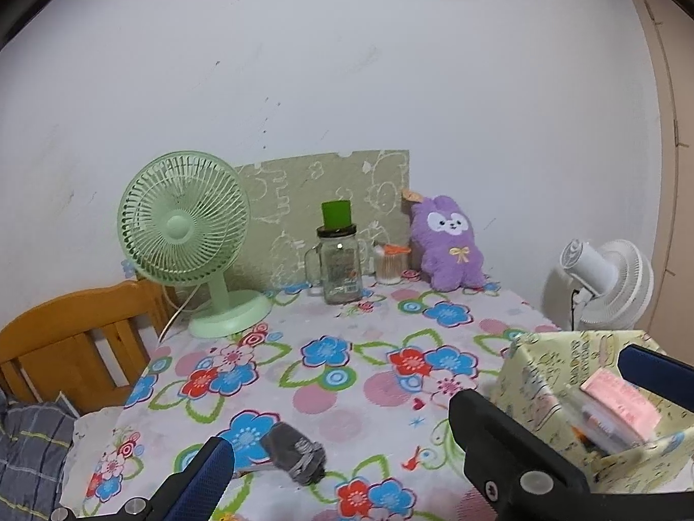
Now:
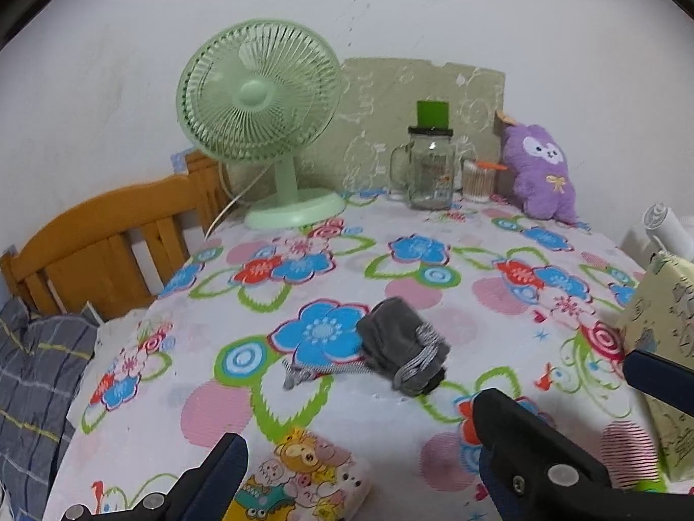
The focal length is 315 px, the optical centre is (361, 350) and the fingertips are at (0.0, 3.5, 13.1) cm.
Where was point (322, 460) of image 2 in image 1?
out of view
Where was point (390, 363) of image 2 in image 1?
[282, 466]
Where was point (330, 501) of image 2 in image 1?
out of view
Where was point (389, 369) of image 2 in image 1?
[285, 469]
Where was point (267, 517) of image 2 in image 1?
out of view
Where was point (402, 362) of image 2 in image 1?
[290, 466]
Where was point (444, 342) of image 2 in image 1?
[319, 449]
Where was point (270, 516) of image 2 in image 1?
out of view
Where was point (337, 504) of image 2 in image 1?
out of view
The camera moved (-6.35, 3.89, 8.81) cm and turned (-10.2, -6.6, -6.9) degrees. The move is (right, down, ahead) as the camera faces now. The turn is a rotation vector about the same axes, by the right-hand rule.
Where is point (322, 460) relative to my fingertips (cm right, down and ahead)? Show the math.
Match in image 1: out of view, so can't triangulate
Estimated depth ≈ 14.6 cm
Right of the camera ≈ -1.9 cm
Down from the camera ≈ 5.4 cm
Offset = (right, down, depth) - fingertips = (-1.9, 5.4, 14.6) - (0.0, 3.5, 13.1) = (-1.9, 1.9, 1.5) cm
Would the fingertips close on that exact spot? no
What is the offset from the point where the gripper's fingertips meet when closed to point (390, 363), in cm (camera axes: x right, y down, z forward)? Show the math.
Match in image 1: (282, 466)
Lens distortion: too large to triangulate
Estimated depth ≈ 19.0 cm
Right of the camera = (x - centre x) · depth / focal length = (390 - 361) · 19.0 / 315 = 1.7 cm
Down from the camera = (y - centre y) · depth / focal length = (363 - 350) · 19.0 / 315 = 0.8 cm
Offset = (right, down, depth) - fingertips = (1.7, 0.8, 19.0) - (0.0, 3.5, 13.1) = (1.7, -2.7, 5.9) cm
Would the fingertips close on that exact spot? no
